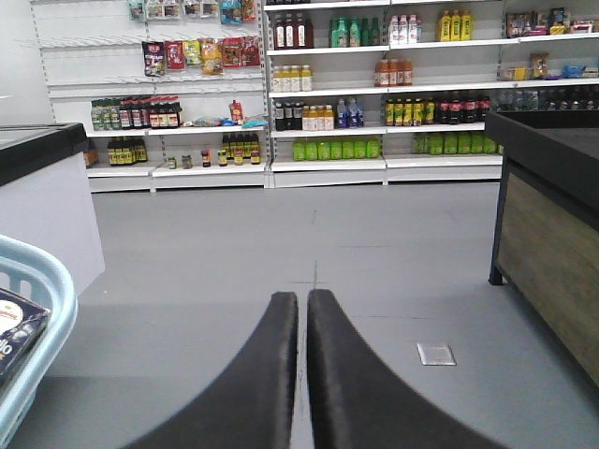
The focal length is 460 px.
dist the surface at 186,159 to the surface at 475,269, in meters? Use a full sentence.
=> The straight-line distance between the surface at 186,159 and the surface at 475,269 is 2.3 m.
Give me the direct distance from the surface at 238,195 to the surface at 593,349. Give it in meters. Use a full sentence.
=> The distance from the surface at 238,195 to the surface at 593,349 is 2.6 m.
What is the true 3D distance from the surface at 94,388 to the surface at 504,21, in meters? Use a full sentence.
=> Going straight from the surface at 94,388 to the surface at 504,21 covers 3.5 m.
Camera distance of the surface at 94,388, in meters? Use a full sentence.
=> The surface at 94,388 appears at a camera distance of 1.5 m.
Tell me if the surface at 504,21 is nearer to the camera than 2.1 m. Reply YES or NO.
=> NO.
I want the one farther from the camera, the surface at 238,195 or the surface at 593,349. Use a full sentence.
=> Checking the surface at 238,195 against the surface at 593,349, the farther from the camera turns out to be the surface at 238,195.
